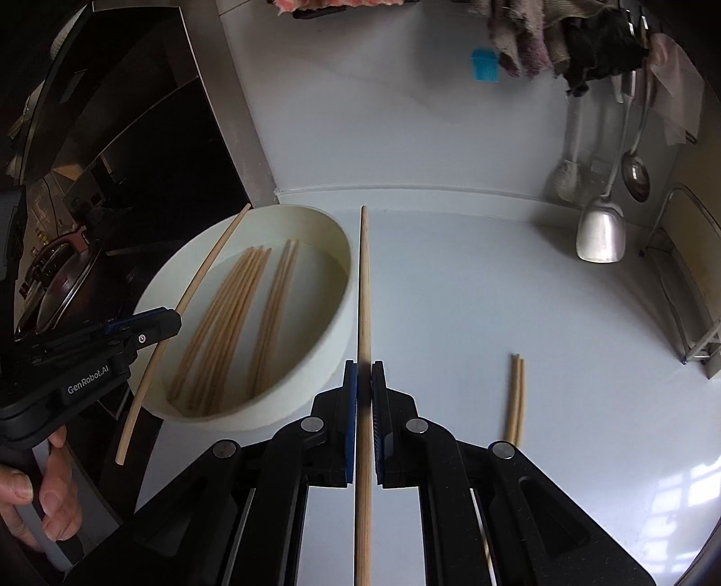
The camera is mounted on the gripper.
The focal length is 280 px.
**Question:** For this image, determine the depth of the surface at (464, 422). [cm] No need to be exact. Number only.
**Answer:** 22

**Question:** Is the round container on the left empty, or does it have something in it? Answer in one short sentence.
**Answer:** It has several chopsticks in it.

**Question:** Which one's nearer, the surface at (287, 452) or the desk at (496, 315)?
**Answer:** surface at (287, 452)

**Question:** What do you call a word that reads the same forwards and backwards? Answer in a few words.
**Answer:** A palindrome

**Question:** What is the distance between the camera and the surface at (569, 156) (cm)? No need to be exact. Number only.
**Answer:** 27

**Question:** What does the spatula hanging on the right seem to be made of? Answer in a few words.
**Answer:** Shiny metal

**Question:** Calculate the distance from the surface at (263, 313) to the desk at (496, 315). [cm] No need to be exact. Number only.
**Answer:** 26

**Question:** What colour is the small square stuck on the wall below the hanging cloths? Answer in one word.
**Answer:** Blue

